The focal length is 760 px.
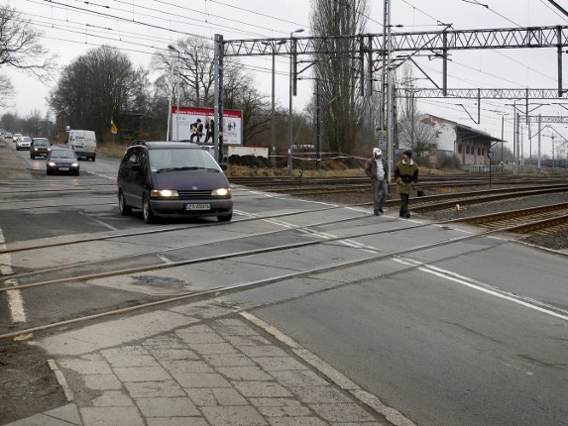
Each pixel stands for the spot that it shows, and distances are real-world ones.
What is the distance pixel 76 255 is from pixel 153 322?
472 centimetres

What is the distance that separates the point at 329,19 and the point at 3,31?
80.7 ft

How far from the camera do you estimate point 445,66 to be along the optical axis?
38266 mm

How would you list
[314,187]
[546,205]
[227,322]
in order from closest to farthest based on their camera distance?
[227,322] < [546,205] < [314,187]

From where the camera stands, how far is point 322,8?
5441 centimetres

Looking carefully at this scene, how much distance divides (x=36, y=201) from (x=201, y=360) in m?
16.5

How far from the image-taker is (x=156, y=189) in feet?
52.6

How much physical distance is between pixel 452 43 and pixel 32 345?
1344 inches

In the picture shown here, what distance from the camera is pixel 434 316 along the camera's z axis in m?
8.02

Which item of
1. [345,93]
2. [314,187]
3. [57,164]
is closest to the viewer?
[314,187]

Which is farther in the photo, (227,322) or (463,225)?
(463,225)

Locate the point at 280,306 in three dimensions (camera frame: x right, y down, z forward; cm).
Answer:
(-4, 101, 823)

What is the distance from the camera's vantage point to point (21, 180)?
106ft

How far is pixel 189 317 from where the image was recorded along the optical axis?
7.56m

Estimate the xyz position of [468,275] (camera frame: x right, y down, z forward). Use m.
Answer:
(2.62, 0.89, 10.83)

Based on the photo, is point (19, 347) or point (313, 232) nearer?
point (19, 347)

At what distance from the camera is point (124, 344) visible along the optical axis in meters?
6.43

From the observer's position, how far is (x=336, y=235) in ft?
49.5

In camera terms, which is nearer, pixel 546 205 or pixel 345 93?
pixel 546 205

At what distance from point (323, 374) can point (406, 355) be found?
40.8 inches

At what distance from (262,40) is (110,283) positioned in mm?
31088

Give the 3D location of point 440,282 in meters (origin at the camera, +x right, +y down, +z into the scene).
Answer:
(2.08, 0.93, 10.13)

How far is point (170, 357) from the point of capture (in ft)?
19.9
